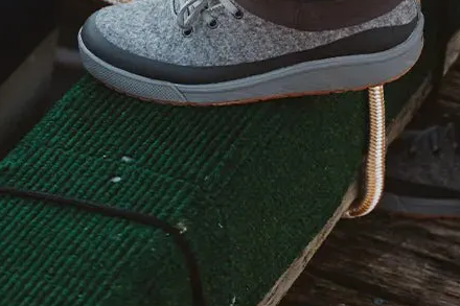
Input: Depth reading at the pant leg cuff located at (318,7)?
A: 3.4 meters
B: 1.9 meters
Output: B
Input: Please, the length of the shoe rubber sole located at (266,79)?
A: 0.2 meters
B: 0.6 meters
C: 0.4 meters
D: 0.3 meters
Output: D
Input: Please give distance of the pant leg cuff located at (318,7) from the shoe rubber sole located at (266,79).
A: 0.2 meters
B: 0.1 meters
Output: B
